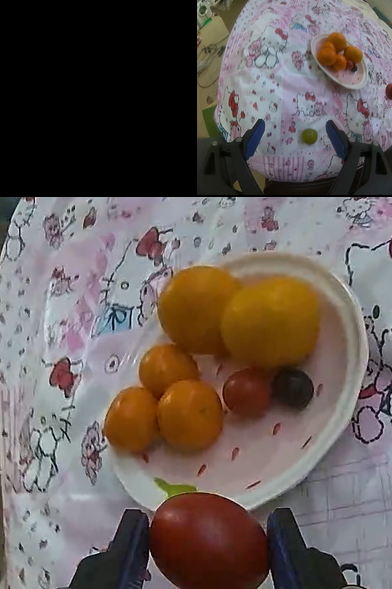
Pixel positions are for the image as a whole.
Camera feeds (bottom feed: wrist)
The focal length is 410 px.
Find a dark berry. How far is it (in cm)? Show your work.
Pixel: (292, 386)
Edges: (292, 367), (292, 410)
Apparent span = 410 - 367 = 43 px
Real span ≈ 2.5 cm
Distance = focal length * real span / apparent span = 410 * 2.5 / 43 = 23.8 cm
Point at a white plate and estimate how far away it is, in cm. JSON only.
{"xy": [339, 322], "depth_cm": 23.2}
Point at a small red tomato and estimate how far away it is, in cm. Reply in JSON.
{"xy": [248, 391], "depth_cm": 24.5}
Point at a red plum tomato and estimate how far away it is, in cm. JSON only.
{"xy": [209, 554], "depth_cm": 10.9}
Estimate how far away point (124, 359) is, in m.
0.348
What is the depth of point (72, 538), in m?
0.316
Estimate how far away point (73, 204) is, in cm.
49.1
